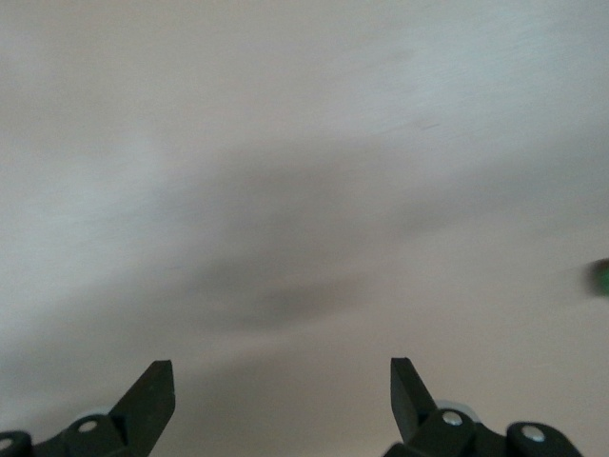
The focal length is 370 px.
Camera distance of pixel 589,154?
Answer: 255 mm.
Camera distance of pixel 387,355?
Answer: 315 mm.
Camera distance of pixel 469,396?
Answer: 316 mm.
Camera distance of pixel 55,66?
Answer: 283 mm.
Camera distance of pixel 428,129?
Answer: 264 mm.
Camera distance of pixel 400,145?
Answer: 269 mm.
